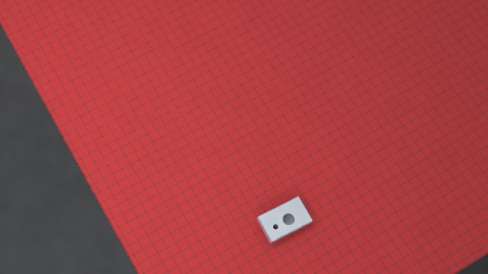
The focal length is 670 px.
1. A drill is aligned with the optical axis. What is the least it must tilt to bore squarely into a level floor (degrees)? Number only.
22
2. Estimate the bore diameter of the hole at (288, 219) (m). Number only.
0.016
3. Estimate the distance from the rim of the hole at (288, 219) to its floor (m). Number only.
0.012
